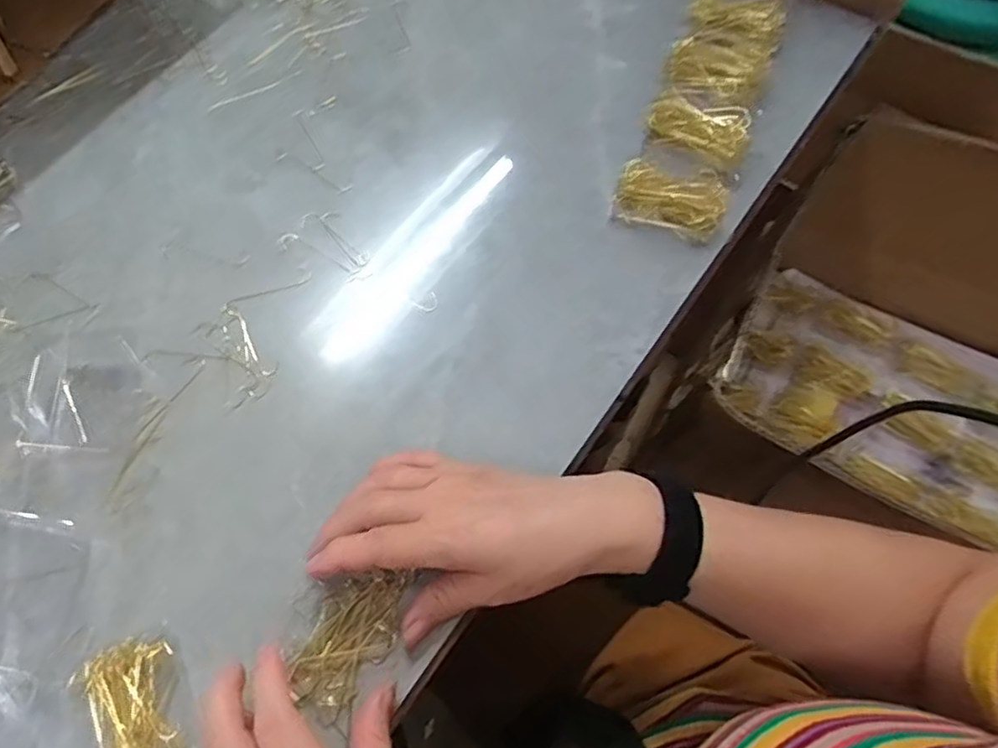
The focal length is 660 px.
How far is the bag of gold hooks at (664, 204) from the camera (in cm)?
45.9
